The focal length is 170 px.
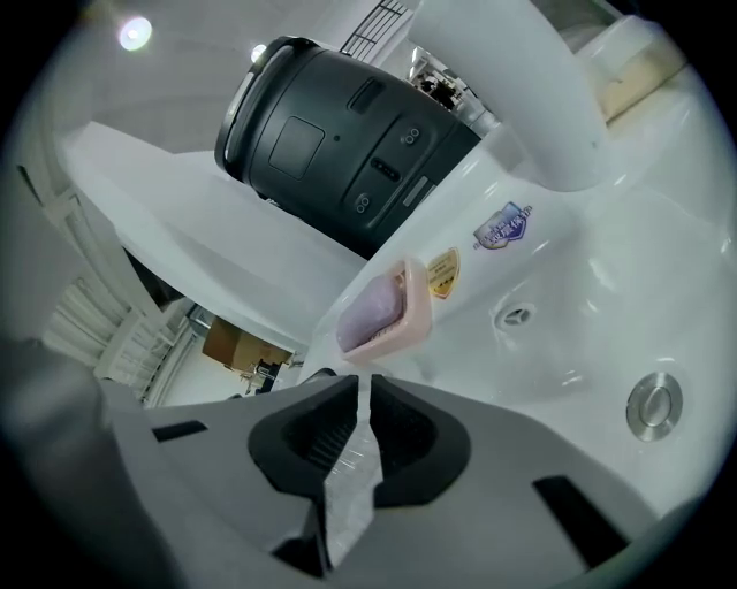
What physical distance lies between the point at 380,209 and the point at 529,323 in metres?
0.47

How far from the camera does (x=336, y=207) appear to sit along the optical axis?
0.48 m

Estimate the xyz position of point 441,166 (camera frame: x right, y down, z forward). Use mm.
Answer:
(203, -354, 394)

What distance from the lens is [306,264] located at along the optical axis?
1.299 feet

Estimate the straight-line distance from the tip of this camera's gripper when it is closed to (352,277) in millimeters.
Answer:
358

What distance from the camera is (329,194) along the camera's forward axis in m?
0.46

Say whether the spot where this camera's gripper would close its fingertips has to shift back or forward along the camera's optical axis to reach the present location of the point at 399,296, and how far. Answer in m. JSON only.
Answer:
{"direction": "forward", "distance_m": 0.034}

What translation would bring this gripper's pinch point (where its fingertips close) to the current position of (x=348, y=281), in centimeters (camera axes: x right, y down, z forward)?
(-4.2, -8.7, 32.9)

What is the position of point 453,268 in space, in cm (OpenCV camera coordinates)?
(6.6, -2.0, 12.5)

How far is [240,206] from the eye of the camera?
0.37m

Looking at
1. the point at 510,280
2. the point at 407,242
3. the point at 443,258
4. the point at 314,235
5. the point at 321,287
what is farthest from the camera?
the point at 314,235

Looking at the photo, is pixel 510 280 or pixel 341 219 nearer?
pixel 510 280

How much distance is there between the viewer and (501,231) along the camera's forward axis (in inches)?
3.76

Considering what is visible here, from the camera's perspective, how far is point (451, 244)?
133 millimetres

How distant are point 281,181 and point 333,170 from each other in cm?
16.5

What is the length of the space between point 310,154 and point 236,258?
0.34 metres

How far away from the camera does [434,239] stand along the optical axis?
0.499ft

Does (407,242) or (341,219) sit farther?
(341,219)

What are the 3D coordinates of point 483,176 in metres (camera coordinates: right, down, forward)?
(0.095, -0.098, 0.112)

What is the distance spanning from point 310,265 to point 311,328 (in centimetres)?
15.6

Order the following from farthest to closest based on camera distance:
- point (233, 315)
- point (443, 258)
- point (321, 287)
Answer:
point (233, 315) > point (321, 287) > point (443, 258)

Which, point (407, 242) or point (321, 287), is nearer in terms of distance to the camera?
point (407, 242)

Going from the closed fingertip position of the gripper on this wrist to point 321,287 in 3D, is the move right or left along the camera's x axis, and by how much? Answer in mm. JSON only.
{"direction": "left", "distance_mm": 96}

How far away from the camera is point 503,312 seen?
3.73 inches

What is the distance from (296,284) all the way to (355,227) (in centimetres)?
27.2

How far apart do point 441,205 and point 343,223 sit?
415mm

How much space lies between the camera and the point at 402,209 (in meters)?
0.47
